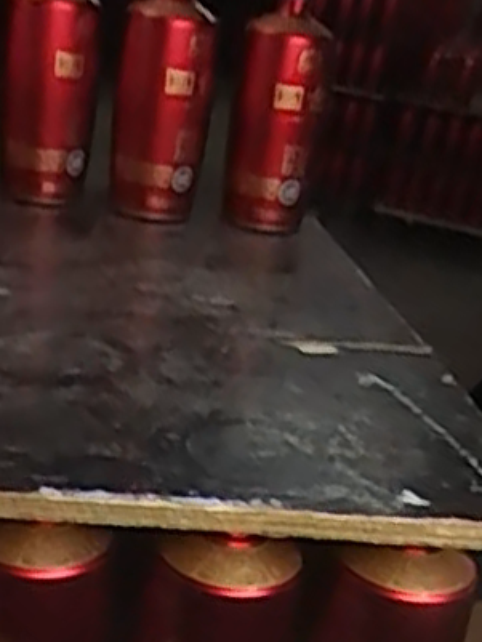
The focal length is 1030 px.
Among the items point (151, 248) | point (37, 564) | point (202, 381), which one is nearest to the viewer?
point (37, 564)

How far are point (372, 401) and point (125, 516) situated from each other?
0.693ft

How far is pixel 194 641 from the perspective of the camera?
1.701ft

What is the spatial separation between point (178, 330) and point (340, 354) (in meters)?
0.11

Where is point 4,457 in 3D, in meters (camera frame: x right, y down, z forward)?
(-0.109, 0.062, 0.467)

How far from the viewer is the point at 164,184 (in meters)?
0.96

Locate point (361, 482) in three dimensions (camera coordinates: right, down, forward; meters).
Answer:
(0.059, 0.079, 0.502)

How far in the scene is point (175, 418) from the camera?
0.54 meters

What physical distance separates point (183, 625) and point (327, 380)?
18.7 centimetres

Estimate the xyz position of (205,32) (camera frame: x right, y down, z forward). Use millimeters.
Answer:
(-31, -250, 948)

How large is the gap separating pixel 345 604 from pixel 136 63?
1.874 feet

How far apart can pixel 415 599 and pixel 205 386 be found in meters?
0.17

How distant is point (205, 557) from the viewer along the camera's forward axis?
501 millimetres

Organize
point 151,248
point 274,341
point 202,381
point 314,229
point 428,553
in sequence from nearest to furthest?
point 428,553
point 202,381
point 274,341
point 151,248
point 314,229

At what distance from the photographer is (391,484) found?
50.9 centimetres

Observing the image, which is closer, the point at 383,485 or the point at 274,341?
the point at 383,485

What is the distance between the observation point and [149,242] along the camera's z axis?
0.93 meters

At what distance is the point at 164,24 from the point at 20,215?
0.21 m

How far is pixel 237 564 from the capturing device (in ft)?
1.64

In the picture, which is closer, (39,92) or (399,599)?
(399,599)

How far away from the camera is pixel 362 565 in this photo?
51.2cm

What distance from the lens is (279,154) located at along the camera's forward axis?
967 mm

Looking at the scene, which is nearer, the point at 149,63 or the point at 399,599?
the point at 399,599
